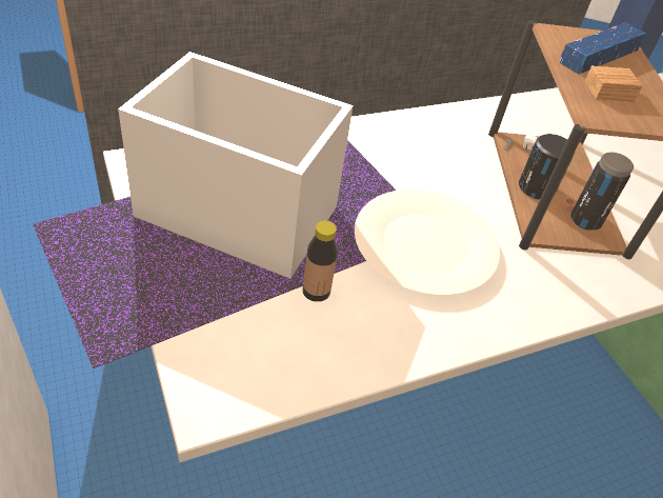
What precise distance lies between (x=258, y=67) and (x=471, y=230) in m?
0.776

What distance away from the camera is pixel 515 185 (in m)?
1.273

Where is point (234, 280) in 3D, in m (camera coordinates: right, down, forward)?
(-0.157, 0.051, 1.030)

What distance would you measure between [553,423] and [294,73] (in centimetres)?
126.0

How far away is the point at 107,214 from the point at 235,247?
239 mm

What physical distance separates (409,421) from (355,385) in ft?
3.287

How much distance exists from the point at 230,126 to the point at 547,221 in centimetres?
61.5

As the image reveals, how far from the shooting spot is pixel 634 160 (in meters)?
1.399

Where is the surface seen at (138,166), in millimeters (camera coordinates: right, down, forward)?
(-307, -130, 1013)

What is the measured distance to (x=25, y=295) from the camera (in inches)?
79.04

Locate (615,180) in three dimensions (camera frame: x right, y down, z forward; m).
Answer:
(0.493, -0.119, 1.111)

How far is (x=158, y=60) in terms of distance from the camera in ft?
4.967

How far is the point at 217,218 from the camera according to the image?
1.020 metres

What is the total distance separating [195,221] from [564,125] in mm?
897

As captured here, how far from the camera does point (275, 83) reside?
3.418 ft

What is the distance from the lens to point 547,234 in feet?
3.884

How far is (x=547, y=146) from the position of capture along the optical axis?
118.7 centimetres

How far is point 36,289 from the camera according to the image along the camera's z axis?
6.657 ft
